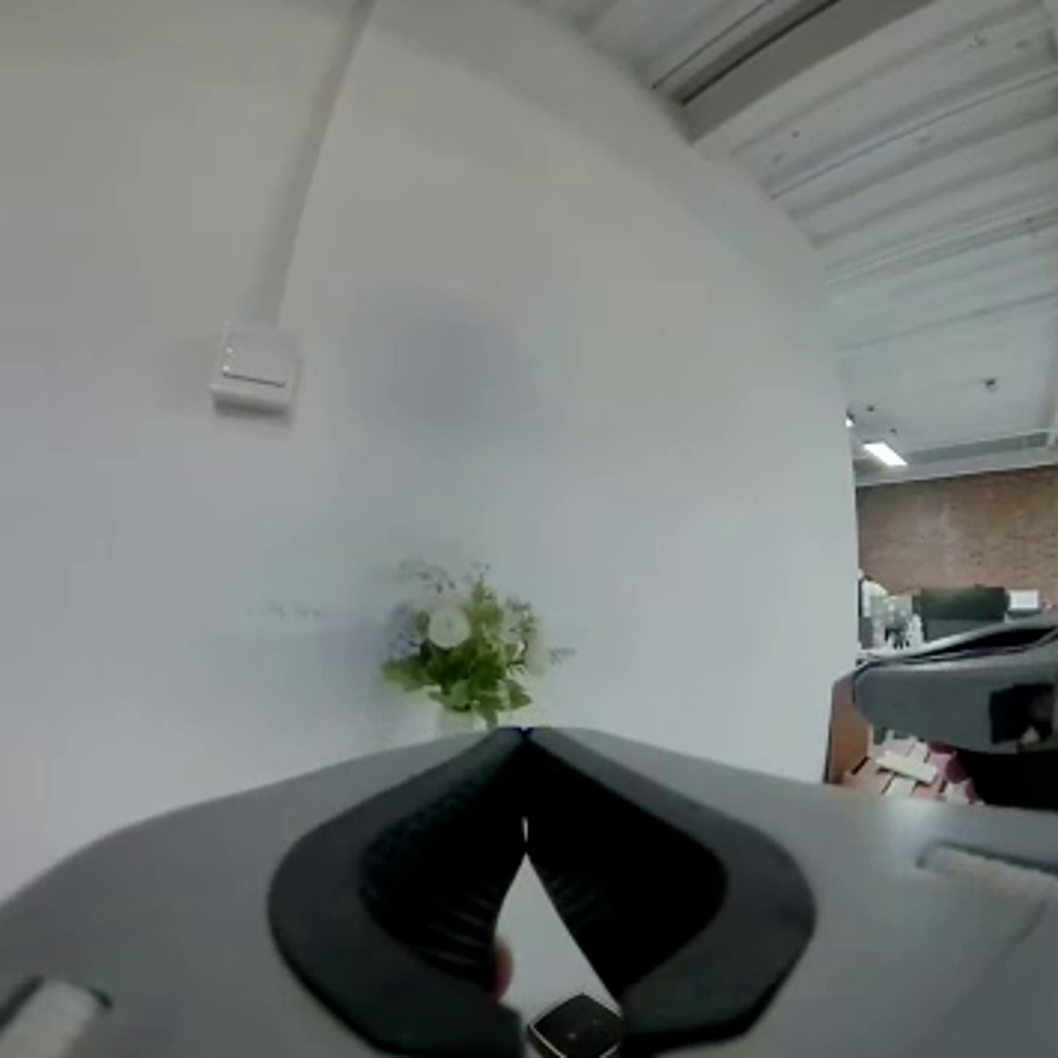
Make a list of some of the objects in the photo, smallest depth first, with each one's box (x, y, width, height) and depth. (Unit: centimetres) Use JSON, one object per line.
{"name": "white wall switch box", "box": [212, 325, 89, 89], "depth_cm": 42.0}
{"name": "green flower bouquet", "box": [381, 563, 191, 164], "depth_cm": 44.6}

